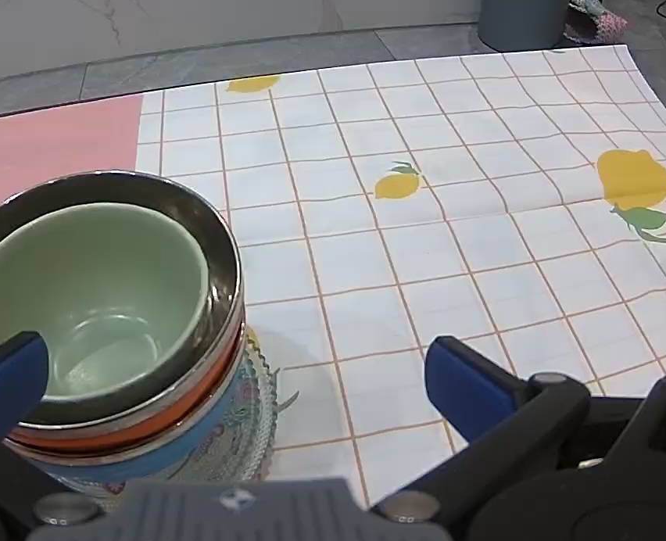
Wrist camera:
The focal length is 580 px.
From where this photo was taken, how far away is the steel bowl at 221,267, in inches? 9
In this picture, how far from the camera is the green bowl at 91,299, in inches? 9
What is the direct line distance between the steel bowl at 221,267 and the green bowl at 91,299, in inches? 3
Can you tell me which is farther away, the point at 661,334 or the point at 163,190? point at 661,334
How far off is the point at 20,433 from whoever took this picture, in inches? 7
